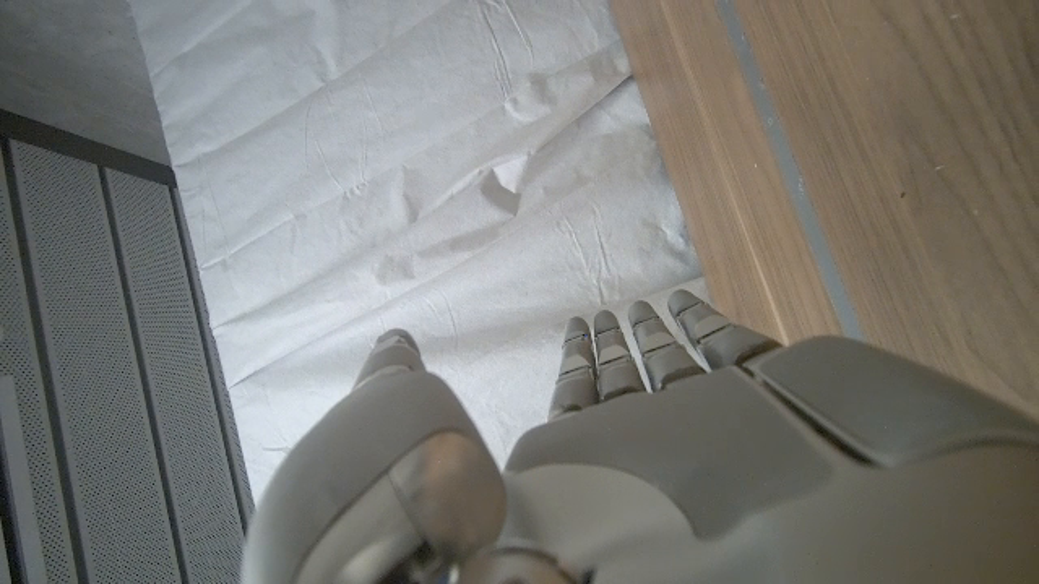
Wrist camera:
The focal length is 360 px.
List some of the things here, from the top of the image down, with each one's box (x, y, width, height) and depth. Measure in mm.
- white paper sheet: [131, 0, 569, 495]; 584 mm
- gray perforated metal panel: [106, 170, 138, 412]; 1188 mm

